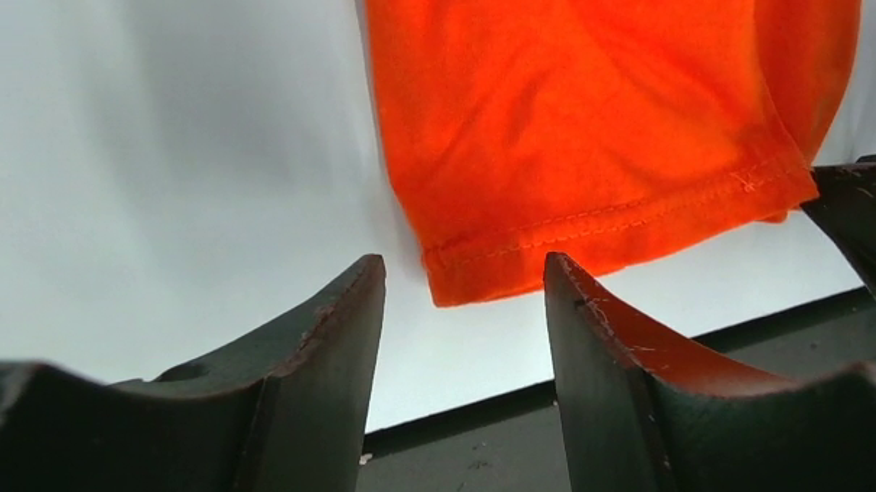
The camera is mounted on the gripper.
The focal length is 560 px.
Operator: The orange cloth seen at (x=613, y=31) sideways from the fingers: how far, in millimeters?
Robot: 45 right
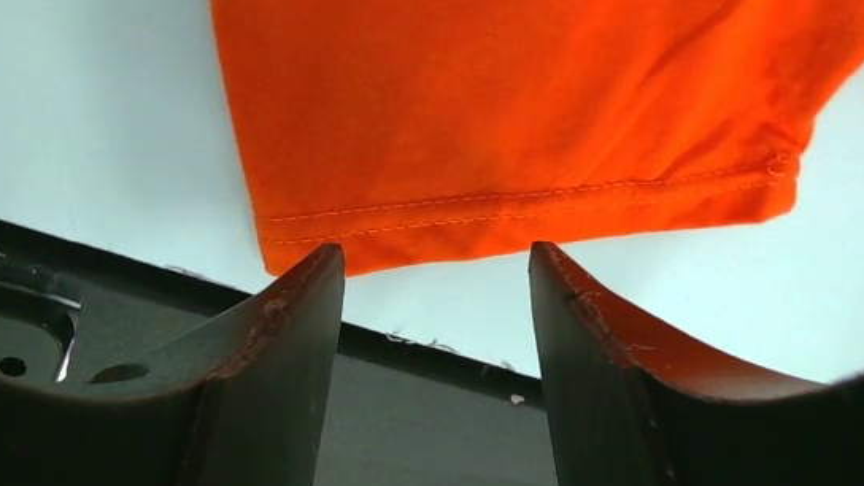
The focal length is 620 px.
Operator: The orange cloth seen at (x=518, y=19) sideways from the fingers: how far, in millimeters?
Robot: 21 right
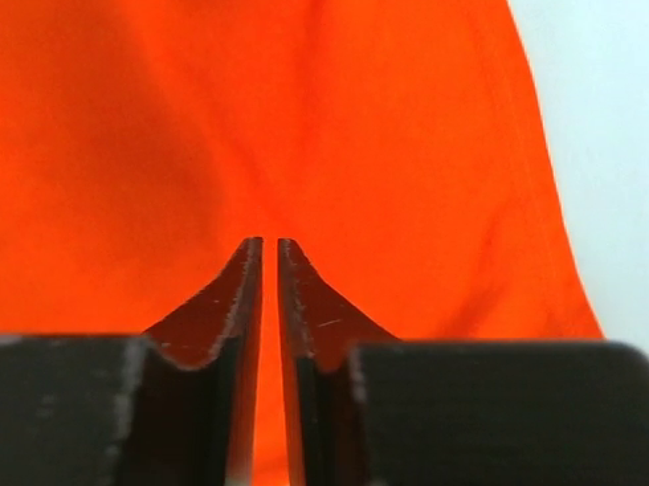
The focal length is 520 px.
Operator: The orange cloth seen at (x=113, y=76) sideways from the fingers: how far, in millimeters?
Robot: 61 left
